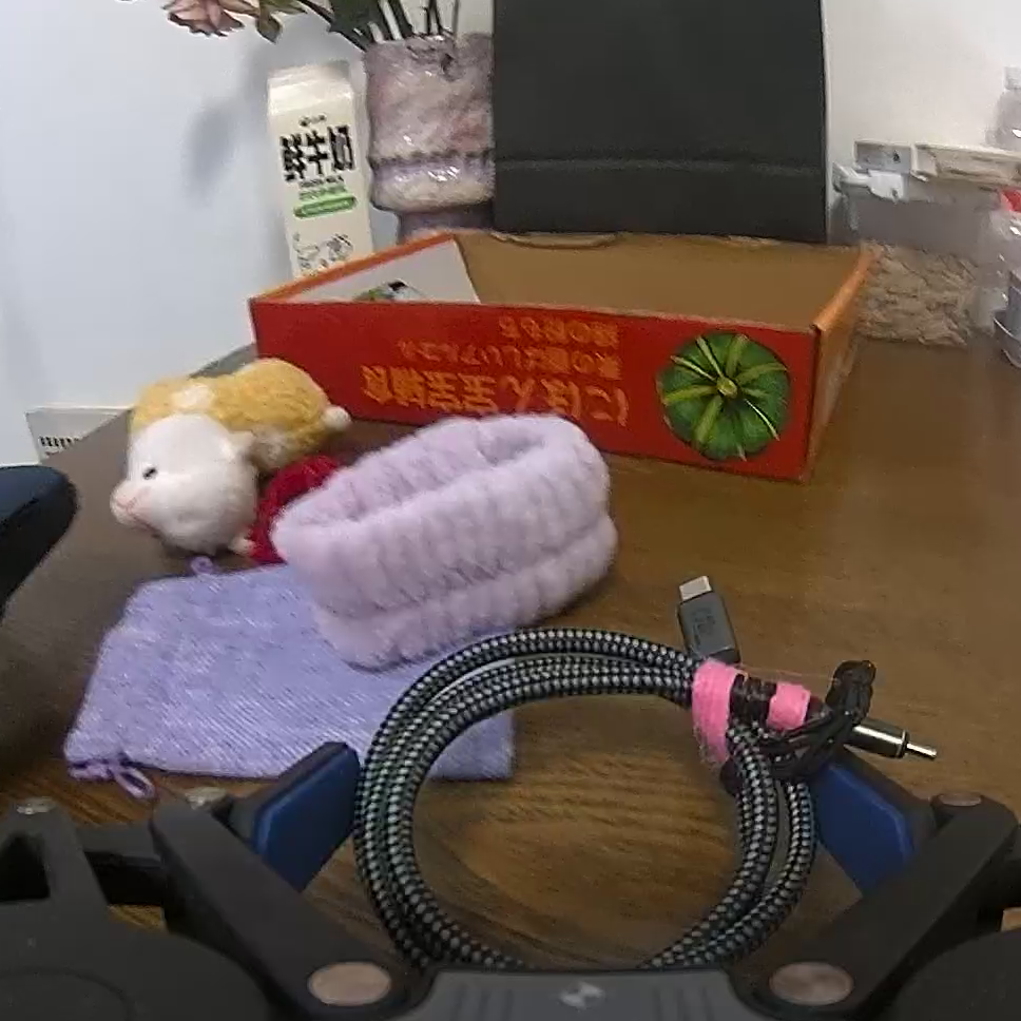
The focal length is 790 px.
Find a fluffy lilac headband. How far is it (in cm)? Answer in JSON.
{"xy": [467, 528], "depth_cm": 21.9}
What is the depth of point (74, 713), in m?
0.223
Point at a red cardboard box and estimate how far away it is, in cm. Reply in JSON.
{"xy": [685, 348], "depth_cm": 32.0}
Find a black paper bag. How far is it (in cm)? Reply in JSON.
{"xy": [661, 91], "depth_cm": 48.2}
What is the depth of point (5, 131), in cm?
78.9
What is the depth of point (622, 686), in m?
0.155
